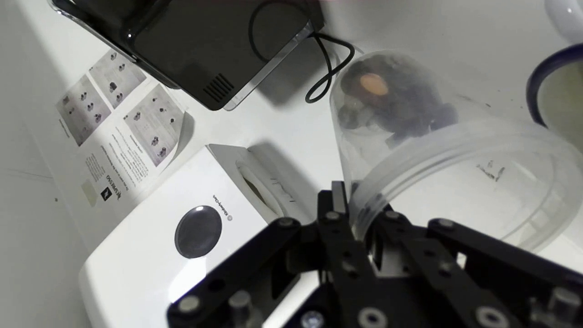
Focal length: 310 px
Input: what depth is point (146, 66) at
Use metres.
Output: 0.38 m
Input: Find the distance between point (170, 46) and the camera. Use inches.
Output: 15 in
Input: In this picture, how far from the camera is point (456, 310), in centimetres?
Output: 7 cm
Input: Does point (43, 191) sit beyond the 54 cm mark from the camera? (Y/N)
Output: Y
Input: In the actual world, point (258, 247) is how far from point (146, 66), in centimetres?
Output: 35 cm
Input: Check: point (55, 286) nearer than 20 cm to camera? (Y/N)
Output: N
